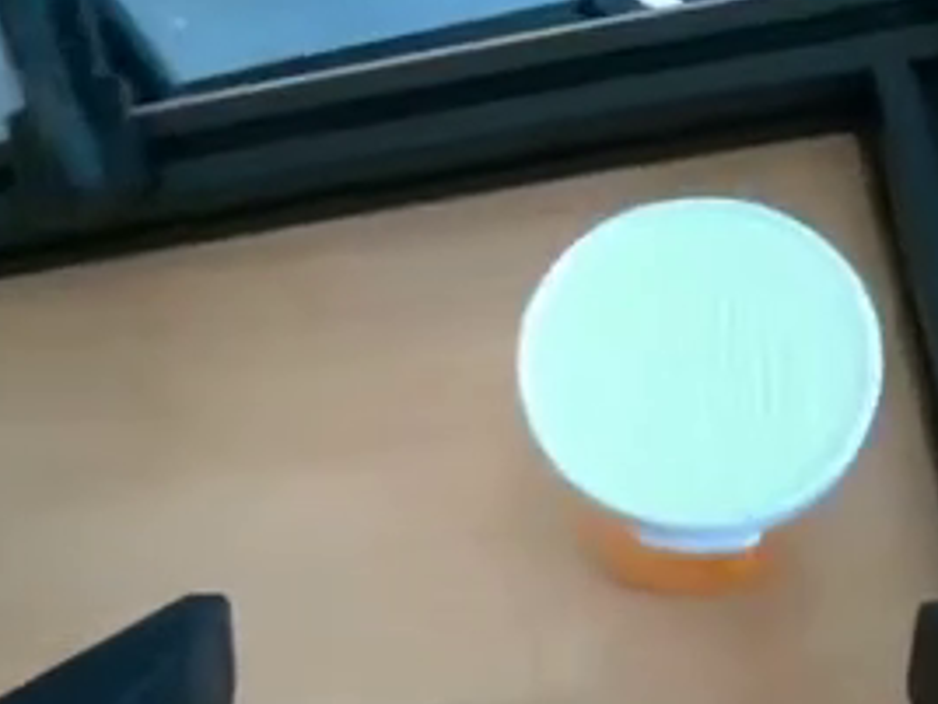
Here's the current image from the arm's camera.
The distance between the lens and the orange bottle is 14.1 cm.
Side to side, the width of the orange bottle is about 4.5 cm.
